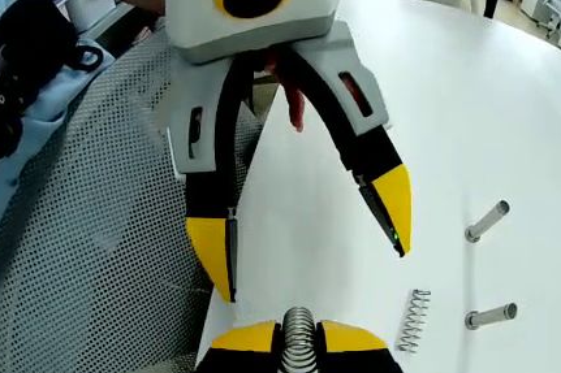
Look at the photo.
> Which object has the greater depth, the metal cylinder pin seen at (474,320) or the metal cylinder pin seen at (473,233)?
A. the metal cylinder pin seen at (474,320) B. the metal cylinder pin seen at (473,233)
B
